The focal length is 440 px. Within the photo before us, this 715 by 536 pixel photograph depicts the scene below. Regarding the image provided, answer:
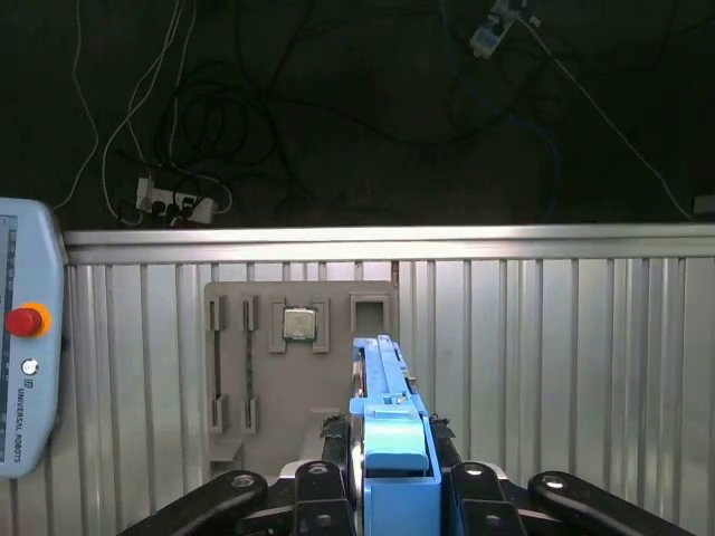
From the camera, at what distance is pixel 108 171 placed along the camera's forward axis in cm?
130.9

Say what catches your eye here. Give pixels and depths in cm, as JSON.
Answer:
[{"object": "disk", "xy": [380, 385], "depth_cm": 15.8}, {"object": "bench", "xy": [559, 336], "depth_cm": 48.6}]

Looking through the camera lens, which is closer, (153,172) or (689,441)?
(689,441)

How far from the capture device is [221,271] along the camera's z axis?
0.48m

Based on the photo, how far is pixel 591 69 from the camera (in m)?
1.26

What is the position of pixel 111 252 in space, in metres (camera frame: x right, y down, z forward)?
(-0.271, -0.023, 0.484)

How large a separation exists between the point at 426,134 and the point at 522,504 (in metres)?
1.27

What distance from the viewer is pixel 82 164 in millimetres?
1312

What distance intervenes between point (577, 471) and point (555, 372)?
0.12 metres

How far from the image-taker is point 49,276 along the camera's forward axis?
448 millimetres

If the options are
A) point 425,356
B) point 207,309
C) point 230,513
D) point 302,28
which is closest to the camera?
point 230,513

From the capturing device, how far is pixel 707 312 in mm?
483

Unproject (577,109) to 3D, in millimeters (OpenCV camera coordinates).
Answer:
(637, -474, 1270)

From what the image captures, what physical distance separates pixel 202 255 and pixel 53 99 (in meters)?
1.21

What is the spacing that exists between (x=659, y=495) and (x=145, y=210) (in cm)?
131.3

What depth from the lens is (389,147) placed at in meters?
1.28

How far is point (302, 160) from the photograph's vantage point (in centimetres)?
128.4

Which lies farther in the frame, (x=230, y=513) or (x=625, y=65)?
(x=625, y=65)
